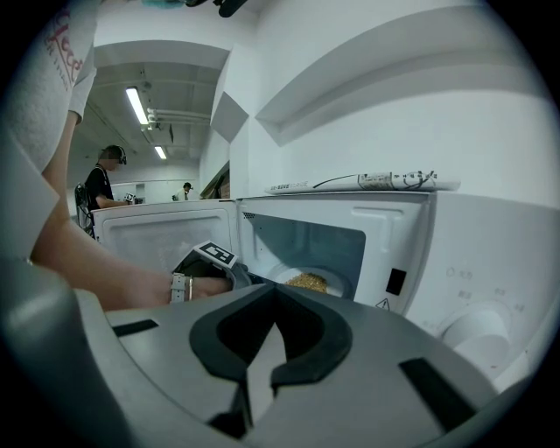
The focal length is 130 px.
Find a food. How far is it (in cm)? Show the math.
Pixel: (311, 282)
Endpoints: (293, 278), (326, 285)
Apparent span = sqrt((326 - 293)^2 + (285 - 278)^2) = 34 px
True span: about 7.7 cm
Depth = focal length * true span / apparent span = 130 * 7.7 / 34 = 29.4 cm
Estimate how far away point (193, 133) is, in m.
2.852
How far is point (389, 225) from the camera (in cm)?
8.2
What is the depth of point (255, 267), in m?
0.361
